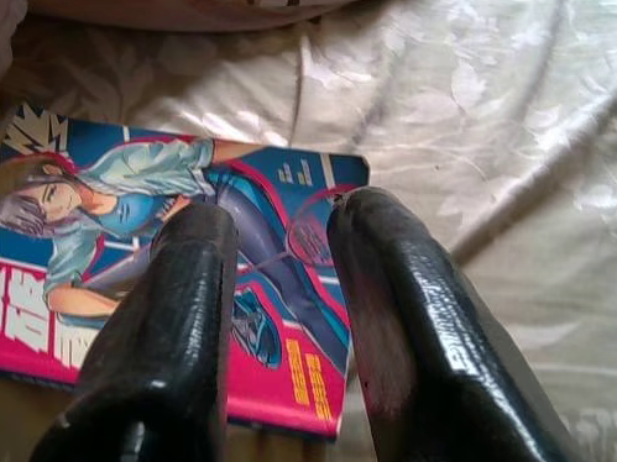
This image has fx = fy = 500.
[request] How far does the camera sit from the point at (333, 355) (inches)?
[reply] Depth: 8.3 inches.
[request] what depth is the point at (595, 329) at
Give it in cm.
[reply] It's 24.3 centimeters away.
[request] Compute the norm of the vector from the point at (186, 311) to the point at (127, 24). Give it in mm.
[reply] My estimate is 306 millimeters.
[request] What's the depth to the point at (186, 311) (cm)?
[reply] The depth is 6.0 centimeters.
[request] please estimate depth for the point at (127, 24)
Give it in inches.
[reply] Close to 12.2 inches.
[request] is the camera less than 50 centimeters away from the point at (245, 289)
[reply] Yes
